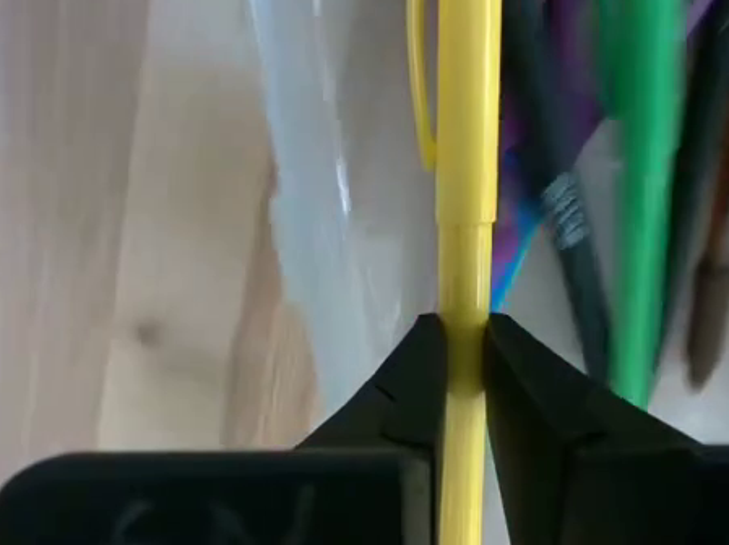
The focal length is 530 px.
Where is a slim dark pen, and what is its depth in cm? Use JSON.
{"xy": [536, 88], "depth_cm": 12.2}
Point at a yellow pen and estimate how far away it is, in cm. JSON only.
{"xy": [465, 161], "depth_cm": 9.3}
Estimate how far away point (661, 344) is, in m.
0.159
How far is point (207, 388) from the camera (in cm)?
15.3
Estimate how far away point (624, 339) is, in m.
0.148
